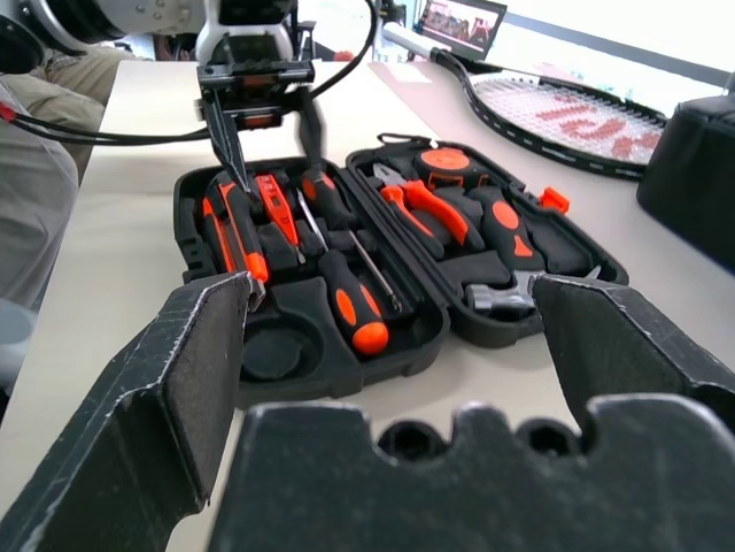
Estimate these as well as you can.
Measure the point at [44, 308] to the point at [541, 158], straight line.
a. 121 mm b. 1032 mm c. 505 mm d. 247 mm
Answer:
c. 505 mm
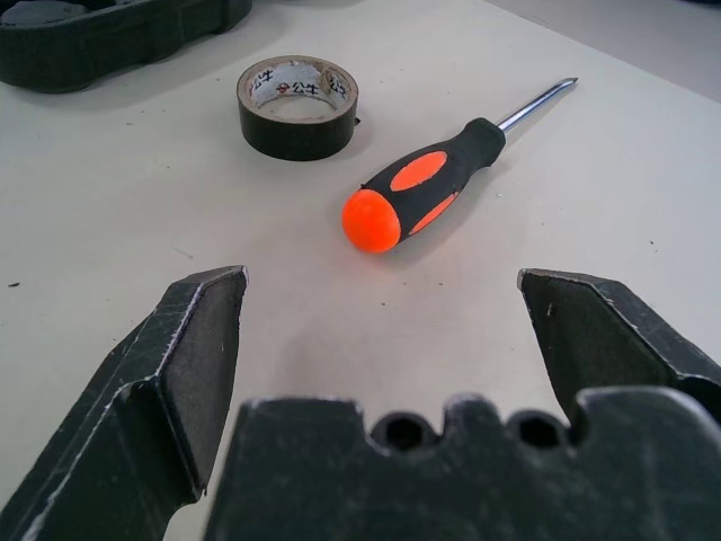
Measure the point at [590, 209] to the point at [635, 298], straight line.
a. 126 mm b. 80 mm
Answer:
a. 126 mm
